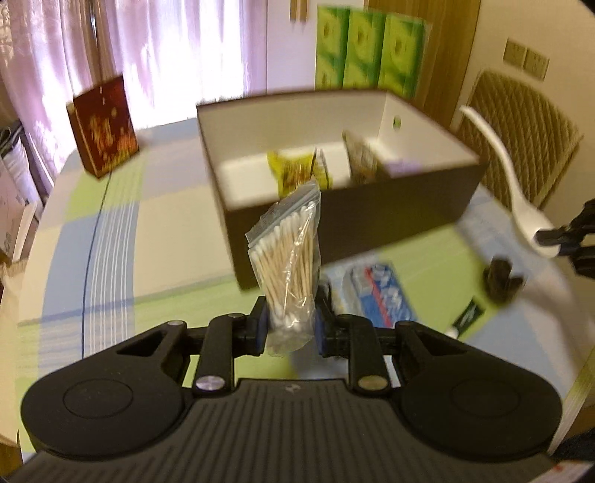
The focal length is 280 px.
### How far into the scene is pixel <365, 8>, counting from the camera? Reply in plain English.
I'd say 50.6 centimeters.

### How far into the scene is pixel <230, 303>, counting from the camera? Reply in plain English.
I'd say 27.7 centimeters.

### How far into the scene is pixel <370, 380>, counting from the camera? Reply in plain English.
I'd say 6.1 centimeters.

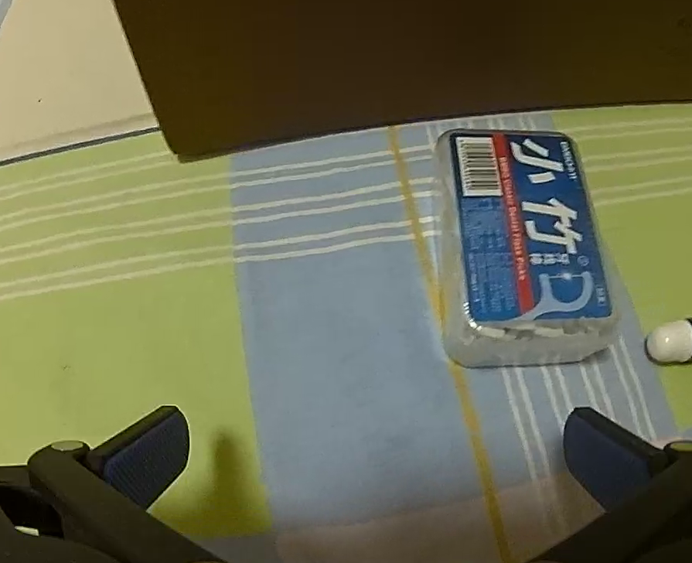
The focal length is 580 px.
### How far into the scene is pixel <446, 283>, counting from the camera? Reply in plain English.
I'd say 19.2 centimeters.

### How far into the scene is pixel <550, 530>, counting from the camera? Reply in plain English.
I'd say 16.8 centimeters.

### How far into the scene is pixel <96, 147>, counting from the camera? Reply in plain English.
I'd say 23.9 centimeters.

